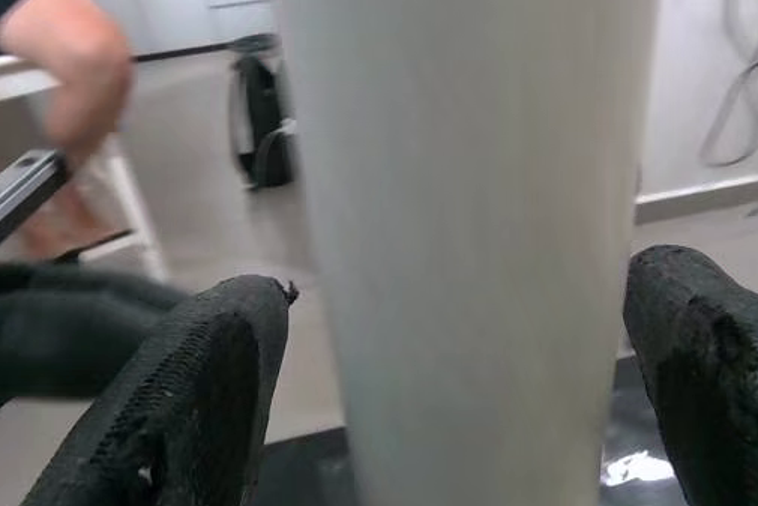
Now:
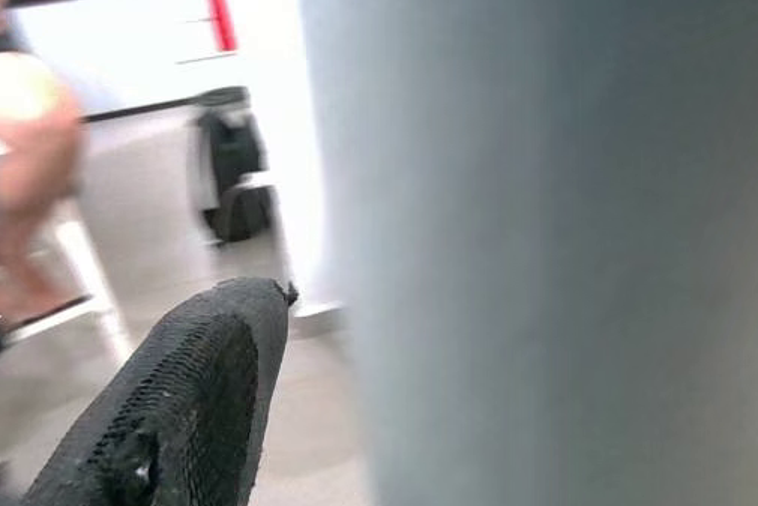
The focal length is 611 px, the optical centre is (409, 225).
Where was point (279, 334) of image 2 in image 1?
on the gripper
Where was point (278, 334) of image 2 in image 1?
on the gripper
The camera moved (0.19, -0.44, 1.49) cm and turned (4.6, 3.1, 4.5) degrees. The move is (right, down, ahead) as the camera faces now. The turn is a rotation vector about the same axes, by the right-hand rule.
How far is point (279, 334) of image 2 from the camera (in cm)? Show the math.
Match in image 1: it moves with the camera, so can't triangulate
Depth by eye ≈ 9.2 cm
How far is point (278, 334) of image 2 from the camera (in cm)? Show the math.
Match in image 1: it moves with the camera, so can't triangulate
Depth by eye ≈ 9.1 cm
